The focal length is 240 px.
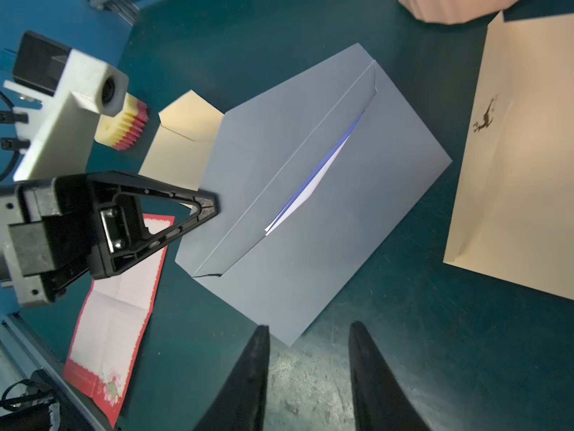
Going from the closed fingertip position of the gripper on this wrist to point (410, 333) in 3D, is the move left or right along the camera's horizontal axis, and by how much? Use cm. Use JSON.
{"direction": "right", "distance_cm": 9.5}

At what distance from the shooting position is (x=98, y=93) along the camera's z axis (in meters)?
0.148

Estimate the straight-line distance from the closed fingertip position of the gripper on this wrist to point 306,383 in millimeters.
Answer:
165

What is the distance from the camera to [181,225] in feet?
0.573

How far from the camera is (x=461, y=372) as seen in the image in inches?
6.94

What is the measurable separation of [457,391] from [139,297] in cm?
38.4

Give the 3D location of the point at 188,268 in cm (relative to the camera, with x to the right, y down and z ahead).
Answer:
(-7.2, 3.6, 18.5)

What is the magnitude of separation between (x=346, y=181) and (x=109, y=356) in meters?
0.407

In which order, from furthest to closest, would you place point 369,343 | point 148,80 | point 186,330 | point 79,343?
point 148,80, point 79,343, point 186,330, point 369,343

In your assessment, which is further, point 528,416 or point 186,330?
point 186,330

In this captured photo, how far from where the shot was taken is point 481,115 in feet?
0.641

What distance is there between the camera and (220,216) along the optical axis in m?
0.178

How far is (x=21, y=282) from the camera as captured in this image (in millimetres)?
134

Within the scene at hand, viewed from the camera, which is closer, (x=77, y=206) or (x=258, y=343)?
(x=258, y=343)

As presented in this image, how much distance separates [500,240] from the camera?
6.96 inches

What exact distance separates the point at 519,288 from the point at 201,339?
31.1cm

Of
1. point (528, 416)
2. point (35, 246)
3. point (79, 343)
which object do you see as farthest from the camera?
point (79, 343)

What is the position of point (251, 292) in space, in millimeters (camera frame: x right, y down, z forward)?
(-28, 57, 201)

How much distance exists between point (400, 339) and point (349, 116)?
171mm

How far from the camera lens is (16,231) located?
0.426 ft

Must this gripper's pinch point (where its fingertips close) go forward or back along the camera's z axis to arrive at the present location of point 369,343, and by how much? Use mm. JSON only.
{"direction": "back", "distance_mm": 20}

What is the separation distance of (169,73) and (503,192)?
1.772 ft

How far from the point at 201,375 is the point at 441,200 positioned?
305 mm

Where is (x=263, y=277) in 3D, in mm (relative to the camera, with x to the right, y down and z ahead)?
(-18, 45, 198)

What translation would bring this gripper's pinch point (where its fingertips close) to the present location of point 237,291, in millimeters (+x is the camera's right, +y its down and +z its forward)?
(-45, 9, 100)

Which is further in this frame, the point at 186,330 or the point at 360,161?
the point at 186,330

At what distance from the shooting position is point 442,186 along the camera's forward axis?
204mm
